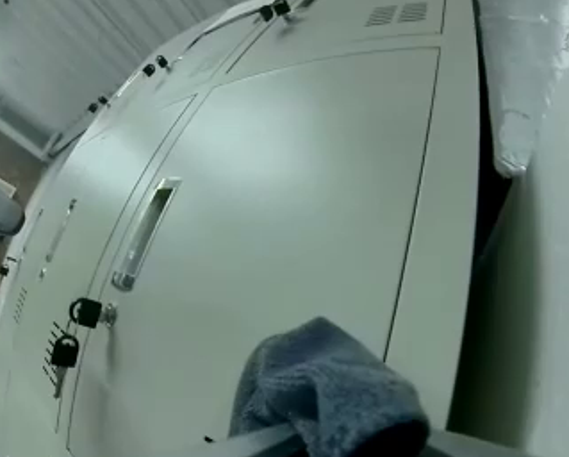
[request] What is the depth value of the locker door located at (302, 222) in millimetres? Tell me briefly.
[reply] Estimated at 161 millimetres.
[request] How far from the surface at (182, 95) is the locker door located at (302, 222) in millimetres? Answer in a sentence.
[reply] My estimate is 339 millimetres.
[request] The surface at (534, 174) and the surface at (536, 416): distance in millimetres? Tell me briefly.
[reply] About 156 millimetres.
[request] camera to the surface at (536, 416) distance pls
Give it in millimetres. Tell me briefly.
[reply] Close to 67 millimetres.
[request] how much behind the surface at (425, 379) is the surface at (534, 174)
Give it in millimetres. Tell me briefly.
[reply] 48 millimetres more distance.
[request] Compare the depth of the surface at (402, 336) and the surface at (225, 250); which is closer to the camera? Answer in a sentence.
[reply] The surface at (402, 336) is nearer.
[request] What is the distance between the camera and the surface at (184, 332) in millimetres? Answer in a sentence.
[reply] It's about 164 millimetres away.
